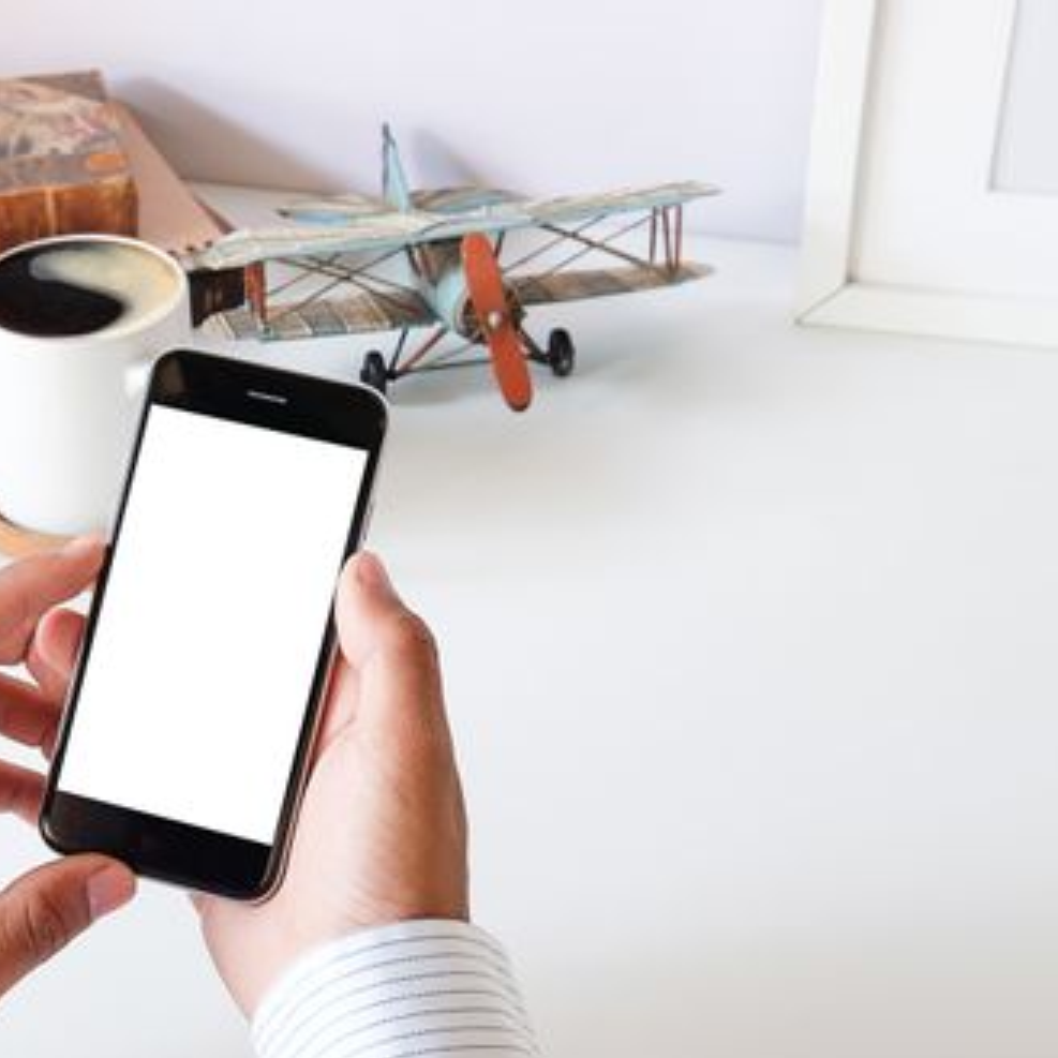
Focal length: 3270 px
- Please report the distance between the lens and the white coffee mug at (65, 400). I need it in centimetres. A rough figure will do. Number only.
= 107
- Order the spot at (950, 242) and the smartphone at (213, 622) by distance to the camera: which is closest?
= smartphone at (213, 622)
- Verify: the spot at (381, 715) has smaller depth from the camera than the spot at (329, 278). (Y/N)
= Y
- Let me know the depth of the spot at (606, 548). I need it in centimetres. A rough figure will do. Number only.
= 110
- Can you estimate how far the smartphone at (213, 622) is from the white coffee mug at (65, 400)? I need it in centimetres. A rough figure will do. Number only.
= 14
- Give an estimate of the distance between the spot at (329, 278) and the spot at (950, 242). I need it in centimetres. A rough figure will do. Number only.
= 23
